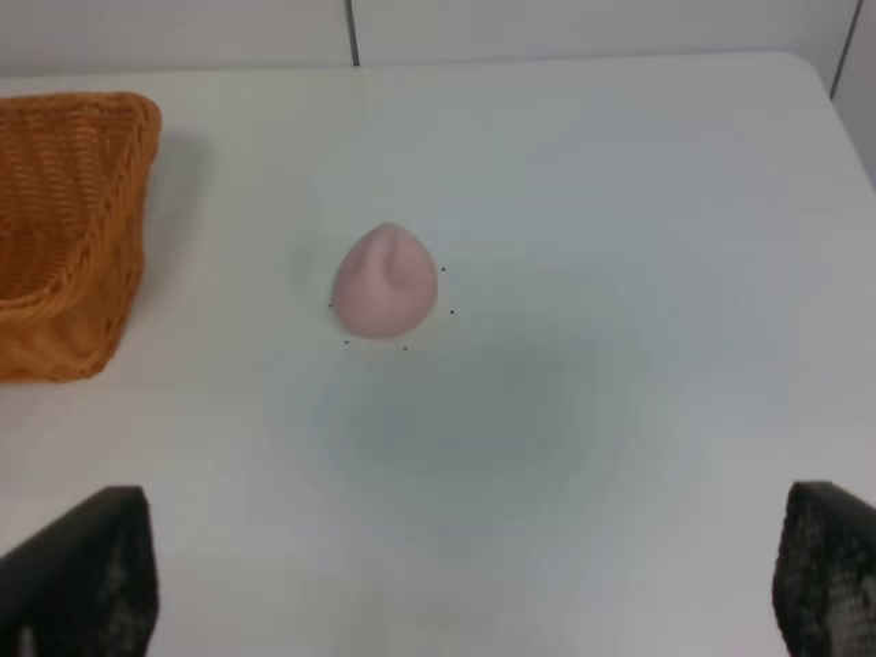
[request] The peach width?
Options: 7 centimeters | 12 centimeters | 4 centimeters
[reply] 7 centimeters
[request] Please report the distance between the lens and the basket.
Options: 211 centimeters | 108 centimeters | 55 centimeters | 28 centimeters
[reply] 55 centimeters
